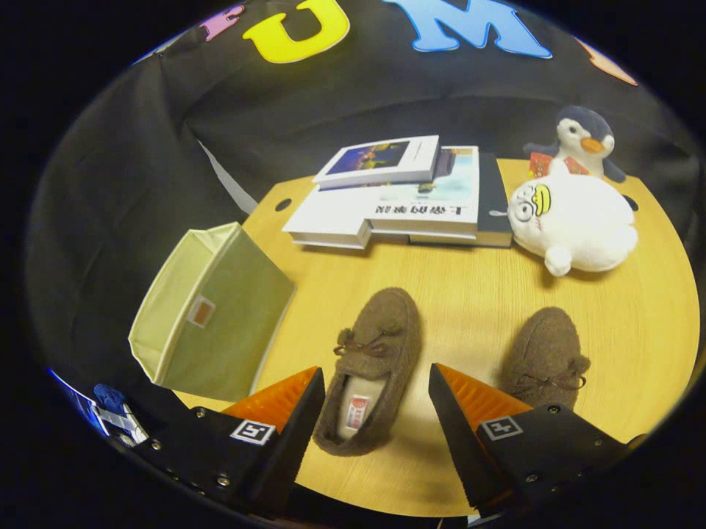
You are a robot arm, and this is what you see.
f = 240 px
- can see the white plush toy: 1
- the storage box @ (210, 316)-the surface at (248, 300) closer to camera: storage box @ (210, 316)
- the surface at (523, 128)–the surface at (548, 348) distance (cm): 55
